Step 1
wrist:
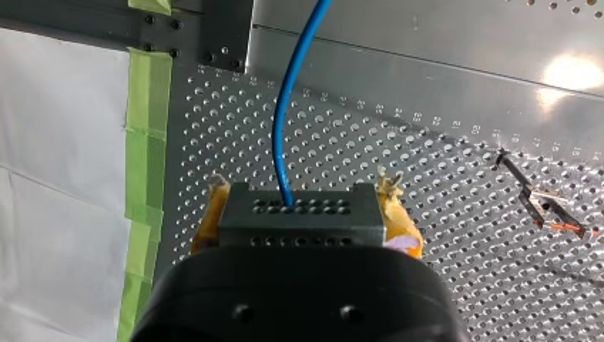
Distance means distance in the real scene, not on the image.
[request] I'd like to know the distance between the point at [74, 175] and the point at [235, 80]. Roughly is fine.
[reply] They're about 11 inches apart.
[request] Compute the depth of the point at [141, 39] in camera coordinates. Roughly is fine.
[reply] Around 19 inches.
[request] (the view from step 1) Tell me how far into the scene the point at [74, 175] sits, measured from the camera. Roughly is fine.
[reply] Approximately 23 inches.
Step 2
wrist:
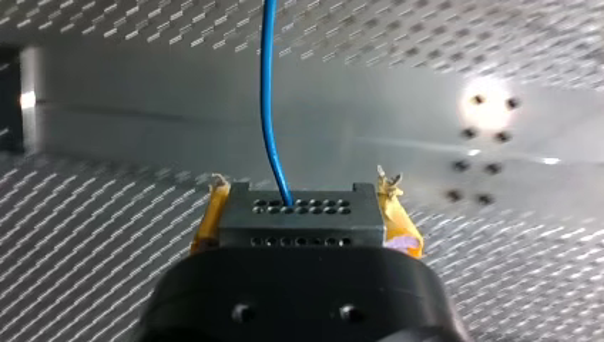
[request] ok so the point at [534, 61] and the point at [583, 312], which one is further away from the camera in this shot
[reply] the point at [583, 312]
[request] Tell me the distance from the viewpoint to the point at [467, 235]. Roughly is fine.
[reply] Somewhere near 17 inches.
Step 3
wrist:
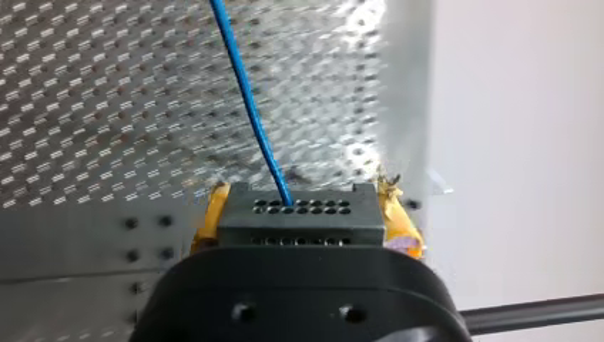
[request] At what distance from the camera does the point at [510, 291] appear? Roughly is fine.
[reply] 19 inches from the camera.
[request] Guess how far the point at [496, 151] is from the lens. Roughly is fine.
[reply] Depth: 18 inches.
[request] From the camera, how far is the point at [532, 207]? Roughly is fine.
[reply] 18 inches or so.
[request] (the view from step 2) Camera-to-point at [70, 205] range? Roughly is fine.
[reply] The depth is 17 inches.
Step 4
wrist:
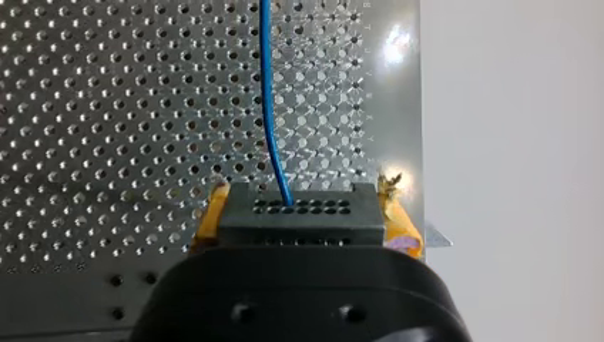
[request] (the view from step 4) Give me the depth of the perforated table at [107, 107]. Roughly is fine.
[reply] The depth is 15 inches.
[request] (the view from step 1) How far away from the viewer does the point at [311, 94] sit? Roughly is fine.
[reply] 18 inches from the camera.
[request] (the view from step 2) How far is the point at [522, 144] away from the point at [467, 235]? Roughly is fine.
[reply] Estimated: 4 inches.
